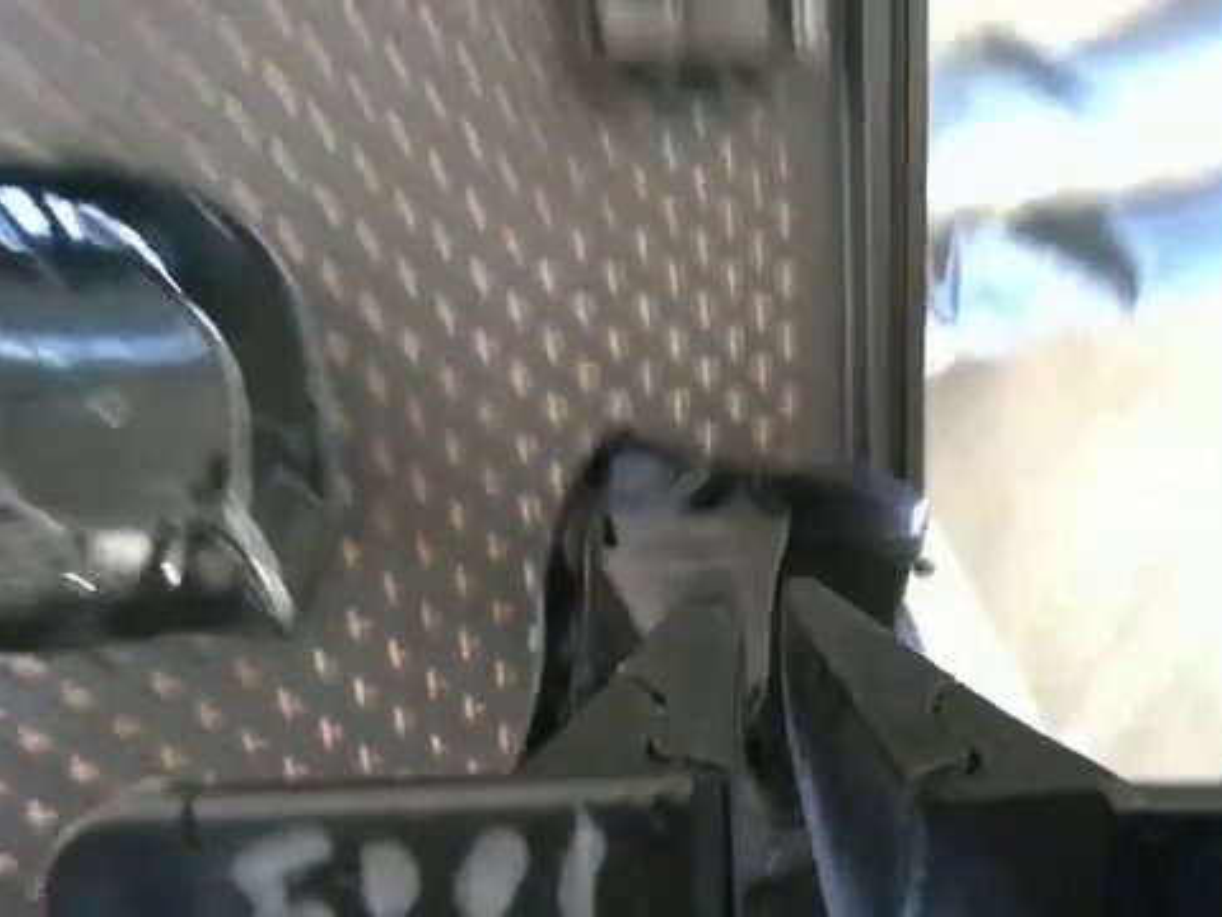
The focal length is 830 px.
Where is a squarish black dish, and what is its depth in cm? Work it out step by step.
Position in the image: (105, 406)
Endpoints: (104, 169), (104, 638)
Size in the image = 638 - 169 = 469 px
Actual size ≈ 9.3 cm
Distance from the camera = focal length · actual size / size in the image = 830 · 9.3 / 469 = 16.5 cm
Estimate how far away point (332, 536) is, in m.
0.18
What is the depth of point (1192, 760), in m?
0.29
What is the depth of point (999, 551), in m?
0.25
